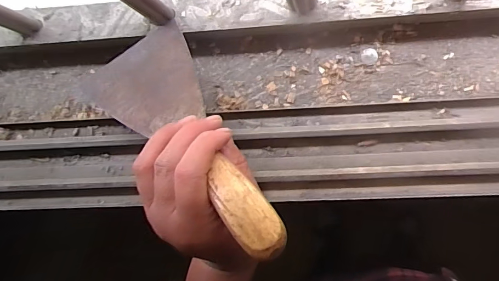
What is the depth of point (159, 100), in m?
0.26
